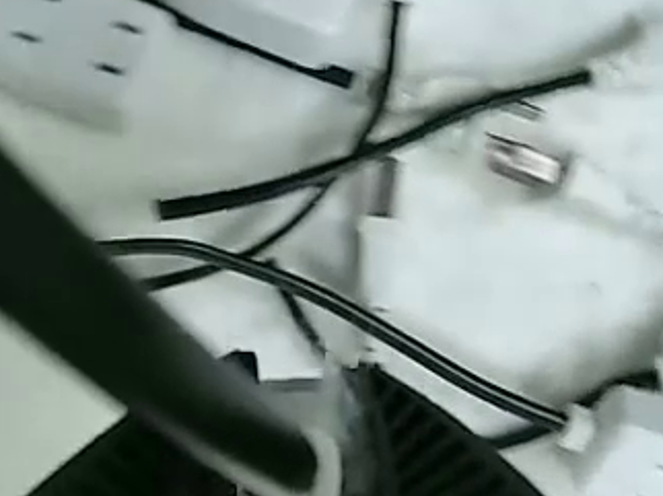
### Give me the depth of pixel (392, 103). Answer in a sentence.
As far as I can tell, pixel (392, 103) is 261 mm from the camera.

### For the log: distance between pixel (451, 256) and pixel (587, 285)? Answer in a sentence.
From pixel (451, 256) to pixel (587, 285) it is 40 mm.

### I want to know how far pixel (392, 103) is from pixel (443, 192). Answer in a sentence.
Between pixel (392, 103) and pixel (443, 192), the distance is 29 mm.

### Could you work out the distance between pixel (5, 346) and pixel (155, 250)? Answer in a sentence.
Pixel (155, 250) lies at a distance from pixel (5, 346) of about 44 mm.

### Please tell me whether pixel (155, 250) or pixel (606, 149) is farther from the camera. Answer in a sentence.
Depth comparison of pixel (155, 250) and pixel (606, 149): the farther is pixel (606, 149).

